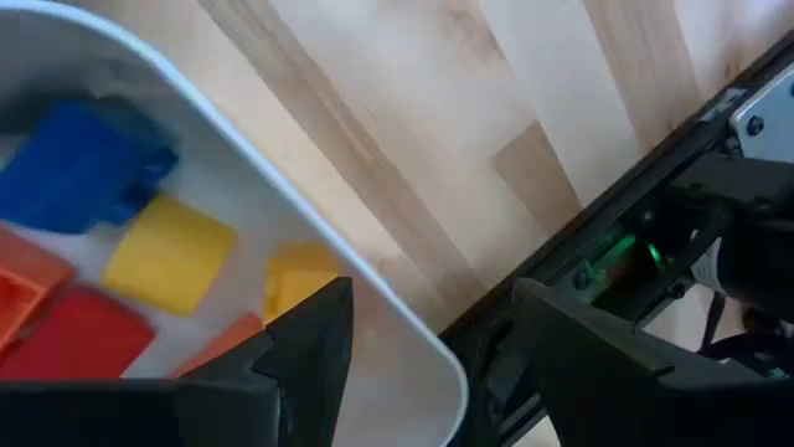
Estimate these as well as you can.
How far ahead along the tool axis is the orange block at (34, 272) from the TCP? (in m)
0.018
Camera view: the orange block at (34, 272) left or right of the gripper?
left
